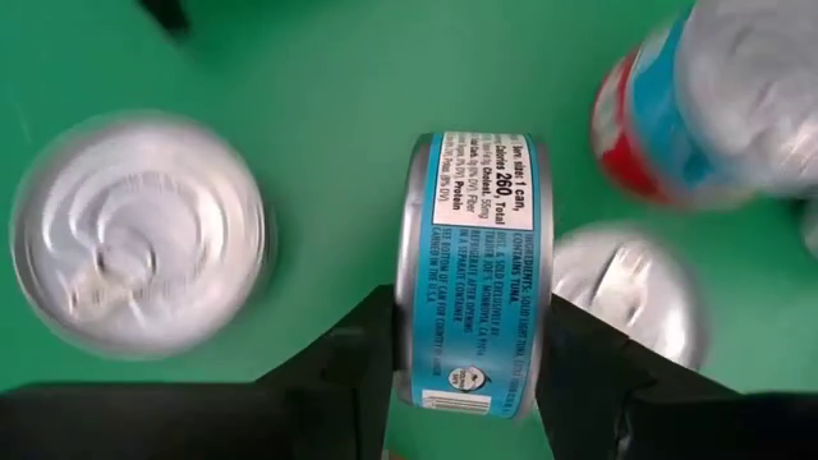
* **the blue-labelled tin @ x=473, y=267 longest visible dimension:** 3 inches
* **spatial distance the silver lid @ x=134, y=237 to the red-and-blue tin @ x=692, y=115:** 8 inches
* **deeper of the silver lid @ x=134, y=237 and the blue-labelled tin @ x=473, y=267:** The silver lid
* **the red-and-blue tin @ x=692, y=115 camera distance:** 6 inches
